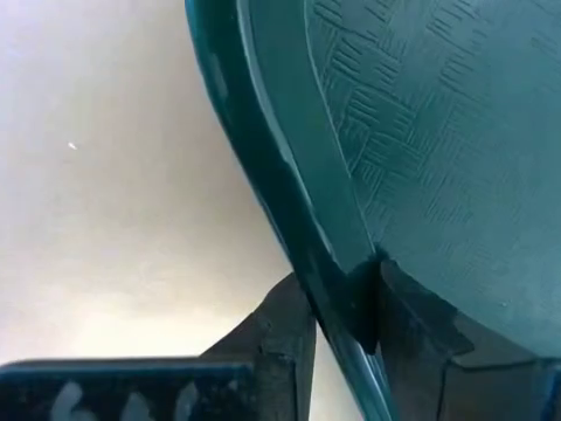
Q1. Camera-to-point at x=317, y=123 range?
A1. 9.3 centimetres.

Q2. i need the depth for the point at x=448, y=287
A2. 12.0 centimetres.

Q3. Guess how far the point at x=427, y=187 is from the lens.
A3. 10.8 centimetres.

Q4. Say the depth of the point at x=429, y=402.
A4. 6.6 centimetres.

